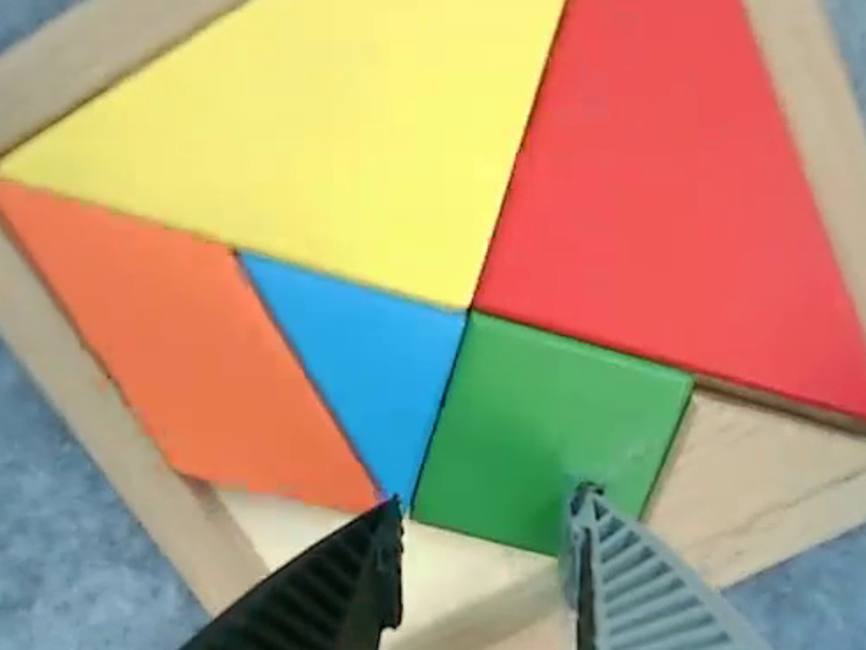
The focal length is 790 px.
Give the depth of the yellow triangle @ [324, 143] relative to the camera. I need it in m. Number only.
0.108
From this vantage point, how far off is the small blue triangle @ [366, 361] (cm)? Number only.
11.9
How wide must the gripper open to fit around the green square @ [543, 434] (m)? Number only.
0.036
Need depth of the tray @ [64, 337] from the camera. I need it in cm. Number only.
11.8
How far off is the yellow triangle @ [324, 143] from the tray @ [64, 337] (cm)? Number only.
4.8
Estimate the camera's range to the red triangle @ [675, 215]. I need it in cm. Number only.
11.1
